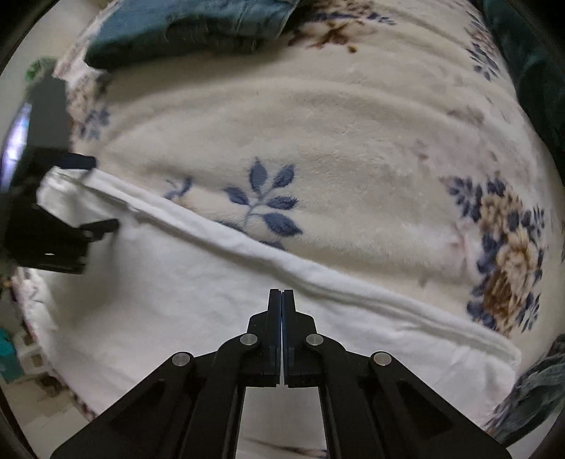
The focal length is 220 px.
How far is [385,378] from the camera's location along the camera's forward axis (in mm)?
53

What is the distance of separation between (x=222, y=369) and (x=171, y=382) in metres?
0.02

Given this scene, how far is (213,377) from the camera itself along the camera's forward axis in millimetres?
54

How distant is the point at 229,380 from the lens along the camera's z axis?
2.10 inches

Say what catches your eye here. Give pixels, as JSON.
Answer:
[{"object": "pants", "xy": [176, 282]}, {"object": "dark green blanket", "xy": [536, 77]}]

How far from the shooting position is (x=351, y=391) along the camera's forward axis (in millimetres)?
49

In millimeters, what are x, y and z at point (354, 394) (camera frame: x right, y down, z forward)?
(20, 44, 48)

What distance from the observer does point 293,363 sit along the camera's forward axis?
0.217ft

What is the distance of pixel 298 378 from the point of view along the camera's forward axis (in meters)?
0.06

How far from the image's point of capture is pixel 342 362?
0.06 metres

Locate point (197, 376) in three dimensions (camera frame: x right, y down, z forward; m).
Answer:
(-0.030, 0.045, 0.058)

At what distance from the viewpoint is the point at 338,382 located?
0.05 m
